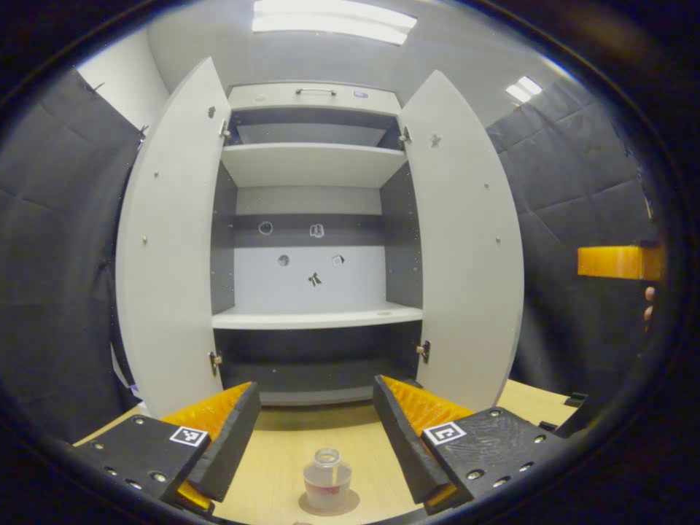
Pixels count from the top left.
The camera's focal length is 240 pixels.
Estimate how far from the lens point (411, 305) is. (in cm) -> about 59.0 cm
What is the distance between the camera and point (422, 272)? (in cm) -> about 54.0 cm
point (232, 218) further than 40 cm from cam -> yes
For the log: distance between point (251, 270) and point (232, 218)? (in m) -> about 0.188 m
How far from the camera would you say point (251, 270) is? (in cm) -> about 64.3 cm
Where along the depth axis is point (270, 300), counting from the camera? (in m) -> about 0.646 m
